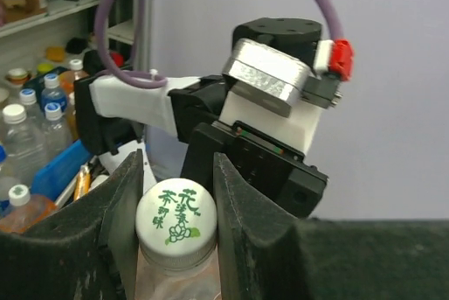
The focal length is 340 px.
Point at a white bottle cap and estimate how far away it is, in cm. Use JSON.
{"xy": [13, 113], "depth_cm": 67.9}
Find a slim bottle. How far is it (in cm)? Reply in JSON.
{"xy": [178, 279], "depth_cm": 11.9}
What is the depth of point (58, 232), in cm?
6.9
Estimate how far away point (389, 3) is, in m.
0.500
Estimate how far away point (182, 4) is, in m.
0.668
